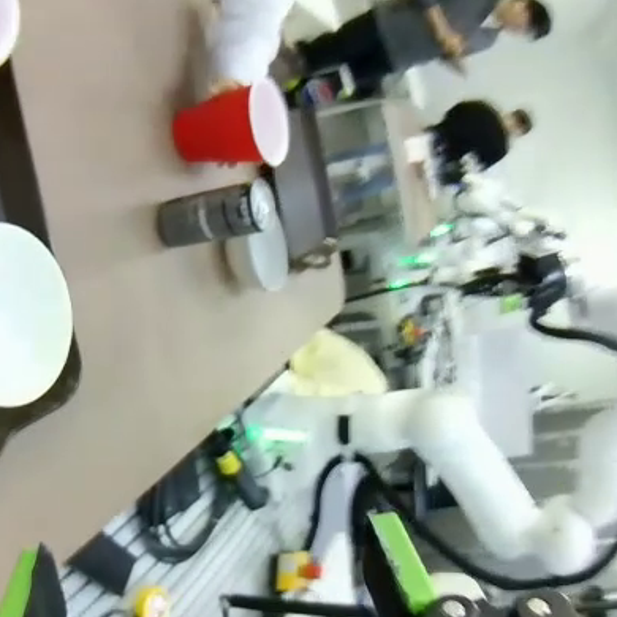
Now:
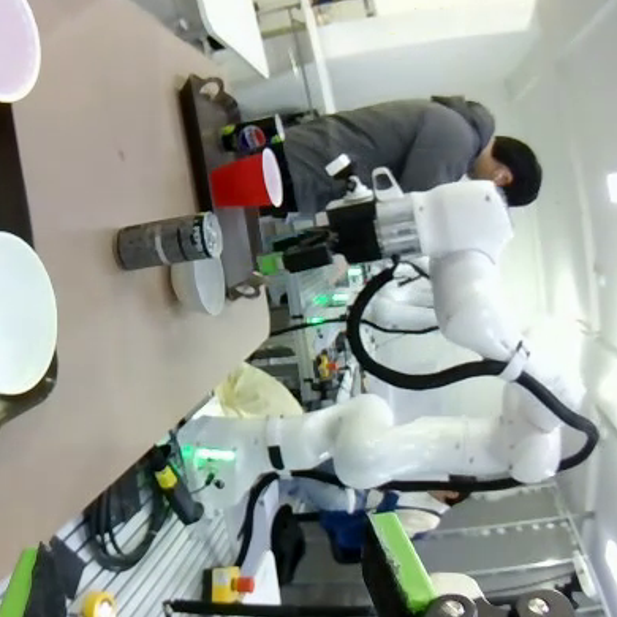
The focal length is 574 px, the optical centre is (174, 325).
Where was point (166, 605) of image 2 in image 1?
[223, 599]
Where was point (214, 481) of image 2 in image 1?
[282, 464]
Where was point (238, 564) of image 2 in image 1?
[306, 548]
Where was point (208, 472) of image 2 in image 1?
[275, 454]
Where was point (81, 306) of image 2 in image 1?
[116, 291]
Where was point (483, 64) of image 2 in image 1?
[559, 14]
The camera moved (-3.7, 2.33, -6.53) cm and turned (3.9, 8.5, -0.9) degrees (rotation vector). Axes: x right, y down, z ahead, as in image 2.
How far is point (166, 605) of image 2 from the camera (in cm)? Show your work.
In image 1: (223, 599)
Lens distortion: too large to triangulate
Depth by eye ≈ 85.3 cm
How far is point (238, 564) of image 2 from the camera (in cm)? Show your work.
In image 1: (306, 548)
Lens distortion: too large to triangulate
Depth by eye ≈ 133.2 cm
